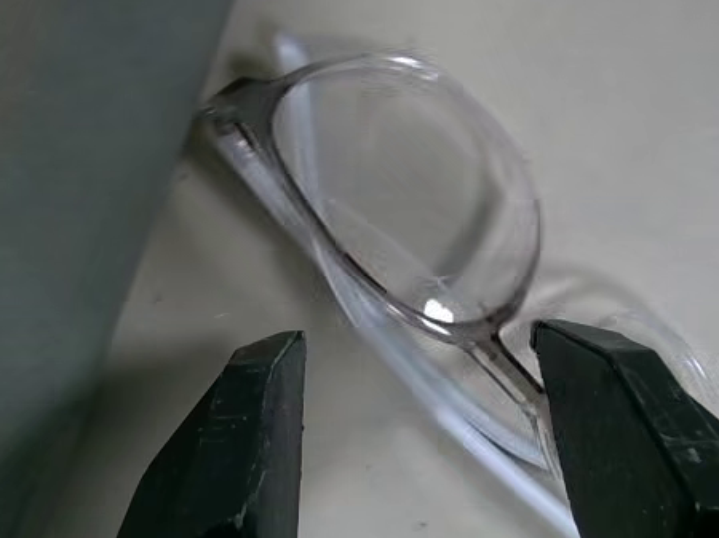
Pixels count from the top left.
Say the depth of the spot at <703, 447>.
0.067m.

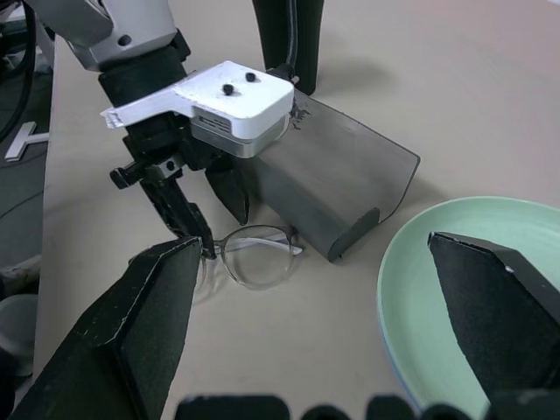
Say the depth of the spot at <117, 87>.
0.195m.

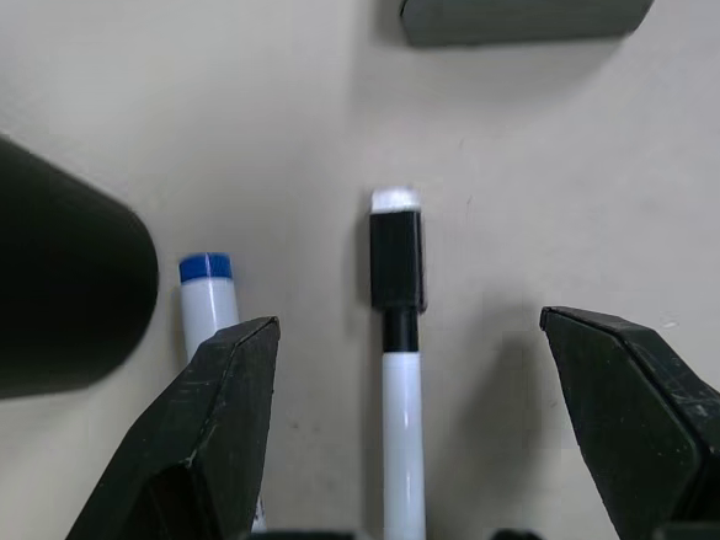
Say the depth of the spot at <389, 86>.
0.133m.

